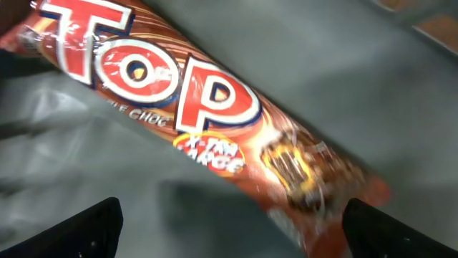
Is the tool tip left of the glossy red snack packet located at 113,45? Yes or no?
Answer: no
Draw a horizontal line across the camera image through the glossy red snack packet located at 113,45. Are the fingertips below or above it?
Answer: below
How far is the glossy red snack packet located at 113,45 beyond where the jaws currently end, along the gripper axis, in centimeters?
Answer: ~2.2 cm
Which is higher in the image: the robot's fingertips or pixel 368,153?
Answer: pixel 368,153
